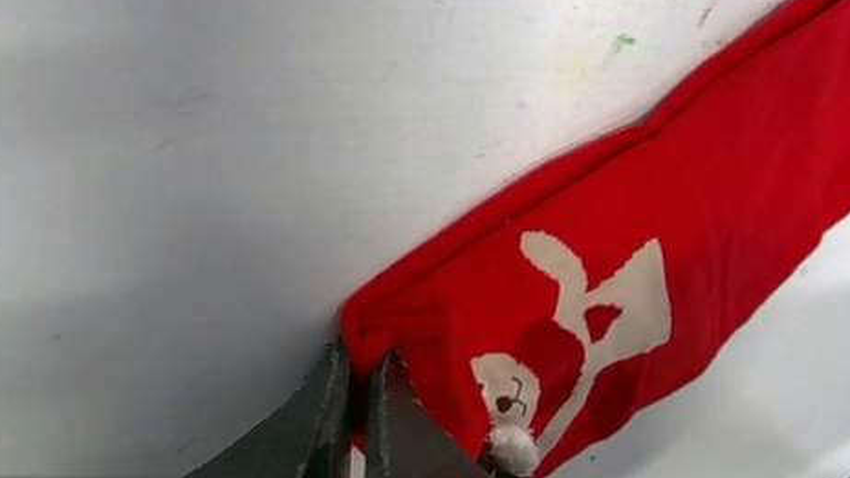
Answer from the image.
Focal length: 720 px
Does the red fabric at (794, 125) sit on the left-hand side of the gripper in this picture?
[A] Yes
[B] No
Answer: B
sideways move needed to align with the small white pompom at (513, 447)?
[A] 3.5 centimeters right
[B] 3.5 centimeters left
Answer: A
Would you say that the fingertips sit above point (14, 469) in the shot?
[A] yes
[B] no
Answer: A
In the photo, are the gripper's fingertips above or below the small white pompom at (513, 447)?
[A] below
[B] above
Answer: B
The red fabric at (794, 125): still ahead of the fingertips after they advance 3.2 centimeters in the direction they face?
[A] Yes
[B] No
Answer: A
